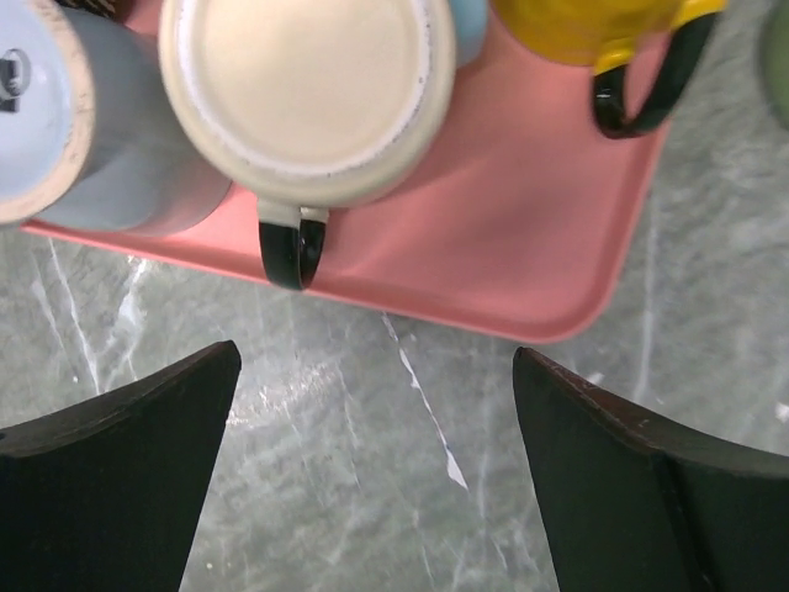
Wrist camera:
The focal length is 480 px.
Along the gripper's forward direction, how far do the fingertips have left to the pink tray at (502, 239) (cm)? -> about 8.6 centimeters
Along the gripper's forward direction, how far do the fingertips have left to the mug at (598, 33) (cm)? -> about 10.5 centimeters
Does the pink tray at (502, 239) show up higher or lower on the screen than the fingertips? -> higher
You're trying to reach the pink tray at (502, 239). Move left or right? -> right
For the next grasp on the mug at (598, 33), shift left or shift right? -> right
